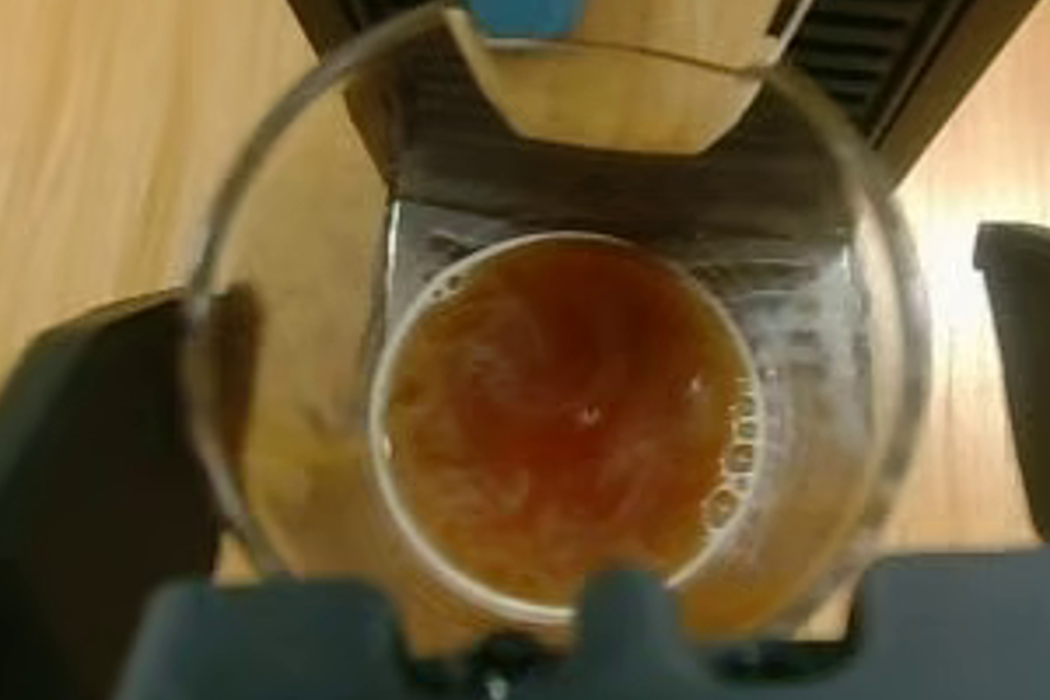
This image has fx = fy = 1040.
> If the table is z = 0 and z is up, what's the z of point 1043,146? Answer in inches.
Its height is 0.0 inches.
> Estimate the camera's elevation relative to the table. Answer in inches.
It's 8.1 inches up.
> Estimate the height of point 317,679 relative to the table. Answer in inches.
Its height is 5.9 inches.
